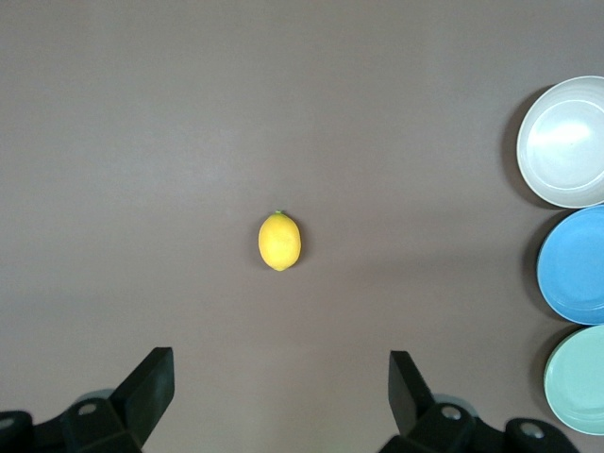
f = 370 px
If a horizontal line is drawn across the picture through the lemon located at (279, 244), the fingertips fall below it.
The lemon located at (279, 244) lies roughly 38.7 centimetres from the fingertips.
